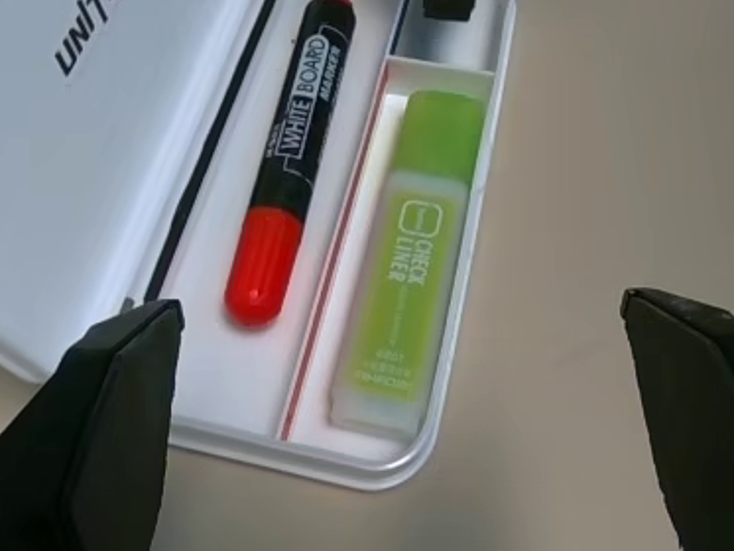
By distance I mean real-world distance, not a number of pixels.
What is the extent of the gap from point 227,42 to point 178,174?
0.06 m

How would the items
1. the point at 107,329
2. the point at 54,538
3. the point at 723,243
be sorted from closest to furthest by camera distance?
the point at 54,538 < the point at 107,329 < the point at 723,243

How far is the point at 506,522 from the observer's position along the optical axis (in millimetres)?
196

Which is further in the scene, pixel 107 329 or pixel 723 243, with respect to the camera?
pixel 723 243

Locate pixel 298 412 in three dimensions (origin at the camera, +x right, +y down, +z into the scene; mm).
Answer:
(-18, 36, 206)

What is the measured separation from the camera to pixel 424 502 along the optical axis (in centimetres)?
19.7

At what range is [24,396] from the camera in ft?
0.68

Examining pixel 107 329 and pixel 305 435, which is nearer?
pixel 107 329

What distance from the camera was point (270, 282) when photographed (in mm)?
215

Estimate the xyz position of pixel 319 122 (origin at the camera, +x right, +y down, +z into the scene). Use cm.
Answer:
(-1.5, -4.7, 24.4)

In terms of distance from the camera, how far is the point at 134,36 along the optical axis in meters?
0.22

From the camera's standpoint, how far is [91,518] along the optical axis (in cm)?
8.1

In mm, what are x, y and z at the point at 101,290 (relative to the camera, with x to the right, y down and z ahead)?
(-71, 4, 206)

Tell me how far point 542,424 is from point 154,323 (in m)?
0.13

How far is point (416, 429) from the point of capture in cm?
20.4

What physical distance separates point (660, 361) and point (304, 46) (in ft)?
0.60

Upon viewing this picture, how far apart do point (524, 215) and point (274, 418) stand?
0.330ft

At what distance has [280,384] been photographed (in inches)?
8.24

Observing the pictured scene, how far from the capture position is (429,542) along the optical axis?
19.3cm

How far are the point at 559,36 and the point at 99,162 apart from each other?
0.17 metres

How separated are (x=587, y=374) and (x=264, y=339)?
9.0cm

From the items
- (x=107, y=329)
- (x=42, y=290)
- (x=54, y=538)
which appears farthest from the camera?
(x=42, y=290)

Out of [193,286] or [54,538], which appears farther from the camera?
[193,286]
